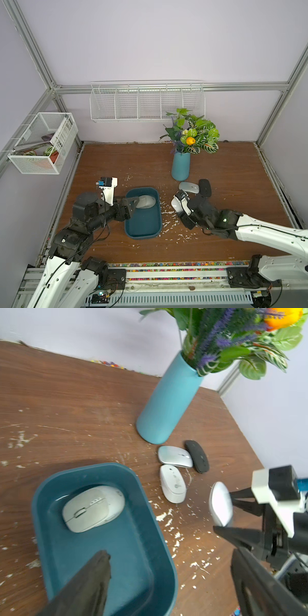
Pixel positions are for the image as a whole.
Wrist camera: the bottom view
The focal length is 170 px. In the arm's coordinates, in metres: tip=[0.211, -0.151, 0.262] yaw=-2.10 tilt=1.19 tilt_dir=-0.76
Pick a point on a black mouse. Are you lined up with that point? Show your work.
Black mouse: at (197, 456)
Where the gripper would land, going straight down: (88, 587)
Offset right in the image: about 0.221 m
Offset up in the image: about 0.304 m
Image right, in the arm's axes = (cos(yaw), sin(yaw)) = (cos(-2.10), sin(-2.10)) = (-0.505, -0.863)
Image up, in the arm's axes = (-sin(yaw), cos(yaw)) = (0.863, -0.505)
Move = offset right * image right + offset up * image up = 0.221 * (-0.505, -0.863) + 0.304 * (0.863, -0.505) = (0.151, -0.344) m
New position = tip + move = (0.211, -0.151) + (0.151, -0.344) = (0.362, -0.495) m
Length of the move = sqrt(0.151^2 + (-0.344)^2) = 0.376 m
Lined up (within 0.02 m)? 0.376 >= 0.02, so no
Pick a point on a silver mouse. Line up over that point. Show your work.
Silver mouse: at (175, 457)
Where the gripper would land, going straight down: (88, 587)
Offset right in the image: about 0.147 m
Offset up in the image: about 0.276 m
Image right, in the arm's axes = (cos(yaw), sin(yaw)) = (cos(-2.10), sin(-2.10)) = (-0.505, -0.863)
Image up, in the arm's axes = (-sin(yaw), cos(yaw)) = (0.863, -0.505)
Move = offset right * image right + offset up * image up = 0.147 * (-0.505, -0.863) + 0.276 * (0.863, -0.505) = (0.164, -0.266) m
New position = tip + move = (0.211, -0.151) + (0.164, -0.266) = (0.375, -0.417) m
Length of the move = sqrt(0.164^2 + (-0.266)^2) = 0.312 m
Already lined up (within 0.02 m)? 0.312 >= 0.02, so no
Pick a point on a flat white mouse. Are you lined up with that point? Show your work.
Flat white mouse: at (172, 484)
Where the gripper would land, going straight down: (88, 587)
Offset right in the image: about 0.134 m
Offset up in the image: about 0.191 m
Image right, in the arm's axes = (cos(yaw), sin(yaw)) = (cos(-2.10), sin(-2.10)) = (-0.505, -0.863)
Image up, in the arm's axes = (-sin(yaw), cos(yaw)) = (0.863, -0.505)
Move = offset right * image right + offset up * image up = 0.134 * (-0.505, -0.863) + 0.191 * (0.863, -0.505) = (0.097, -0.212) m
New position = tip + move = (0.211, -0.151) + (0.097, -0.212) = (0.308, -0.363) m
Length of the move = sqrt(0.097^2 + (-0.212)^2) = 0.233 m
Lined up (within 0.02 m)? 0.233 >= 0.02, so no
